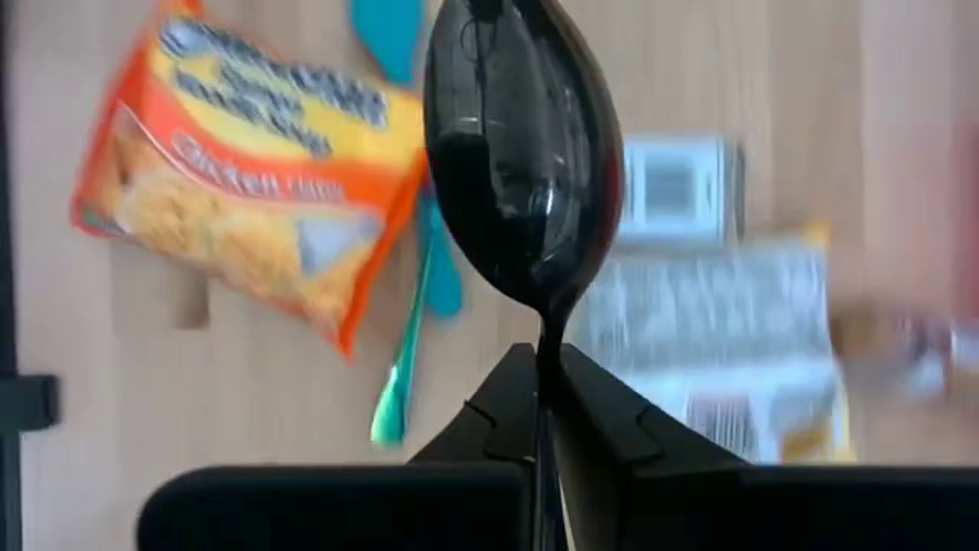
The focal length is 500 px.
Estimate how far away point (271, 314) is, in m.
0.241
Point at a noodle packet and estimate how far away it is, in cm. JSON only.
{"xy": [253, 170], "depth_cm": 20.3}
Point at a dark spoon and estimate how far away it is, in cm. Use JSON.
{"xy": [522, 124], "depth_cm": 8.0}
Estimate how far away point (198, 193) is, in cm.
20.3
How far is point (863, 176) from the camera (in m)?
0.249
